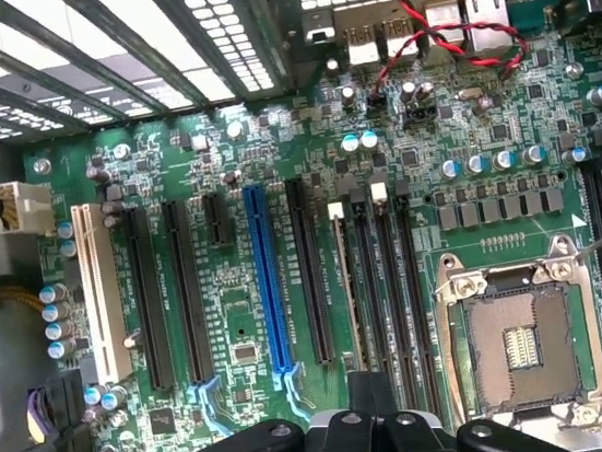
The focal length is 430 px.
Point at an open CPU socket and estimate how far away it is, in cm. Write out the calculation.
Location: (519, 340)
Endpoints: (444, 365), (599, 338)
Apparent size = √((599 - 444)² + (365 - 338)²) = 157 px
Physical size ≈ 7.8 cm
Depth = focal length × physical size / apparent size = 430 × 7.8 / 157 = 21.4 cm
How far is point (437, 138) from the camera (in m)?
0.21
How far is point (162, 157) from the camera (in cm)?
21.9
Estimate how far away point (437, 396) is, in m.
0.21
